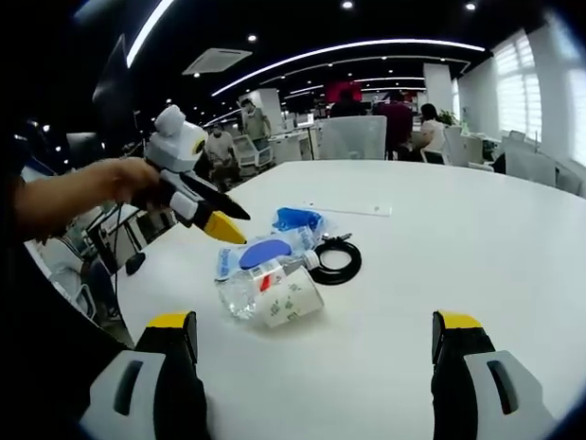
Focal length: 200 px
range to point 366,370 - 19 centimeters.
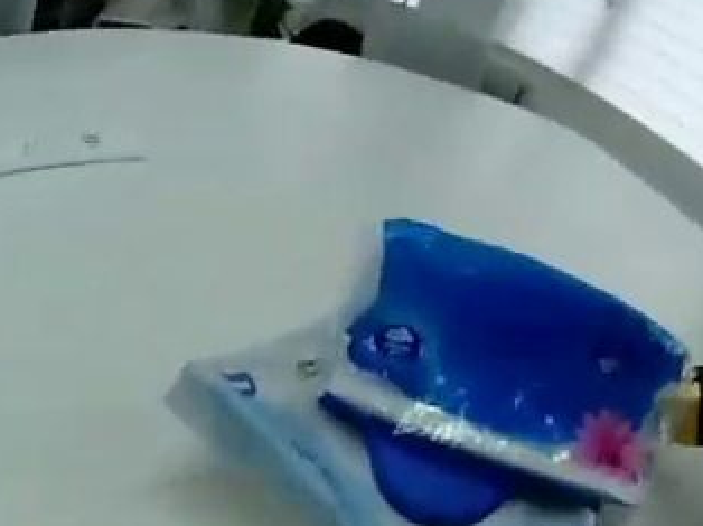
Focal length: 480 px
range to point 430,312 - 19 centimeters.
